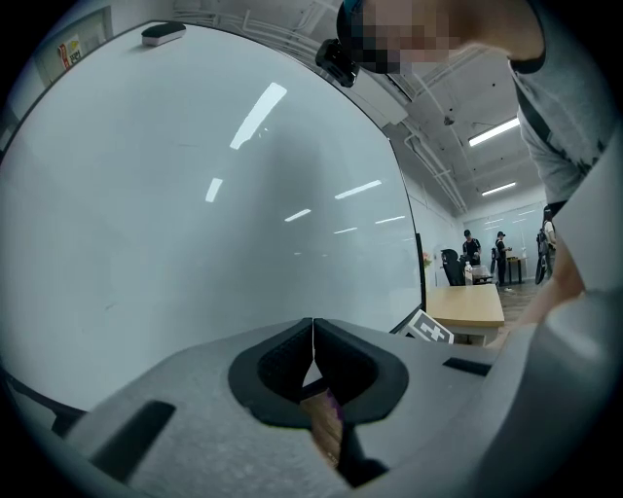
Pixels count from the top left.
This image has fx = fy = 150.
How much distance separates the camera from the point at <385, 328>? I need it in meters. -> 0.315m.
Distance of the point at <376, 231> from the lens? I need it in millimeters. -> Roughly 346mm.
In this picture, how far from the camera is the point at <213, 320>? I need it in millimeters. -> That's 124mm.
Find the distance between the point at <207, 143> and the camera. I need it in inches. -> Roughly 5.5in from the viewpoint.
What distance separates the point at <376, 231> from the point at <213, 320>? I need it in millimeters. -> About 362mm, straight-line.
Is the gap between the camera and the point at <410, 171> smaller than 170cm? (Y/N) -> N
